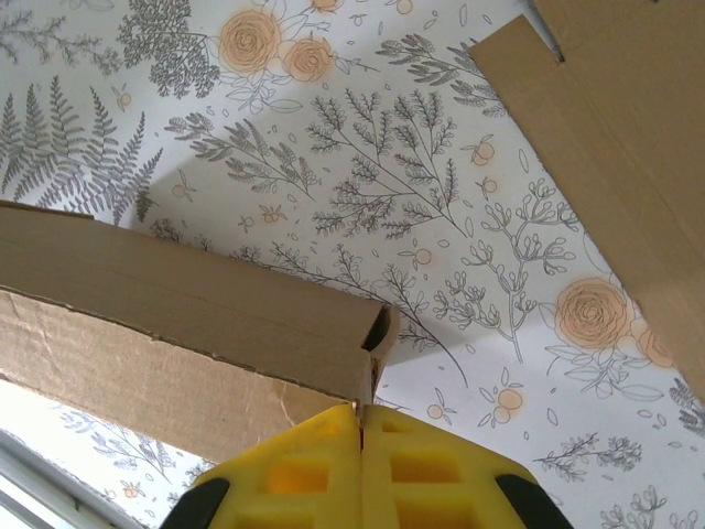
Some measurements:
In the photo, is the cardboard at (199, 349) right or left of the wallpaper at (326, 142)?
left

Camera-relative depth: does the cardboard at (199, 349) move closer or farther to get to the wallpaper at (326, 142)?
farther

As the frame is displayed, does the wallpaper at (326, 142) sit down or up from the cardboard at (199, 349)?
up

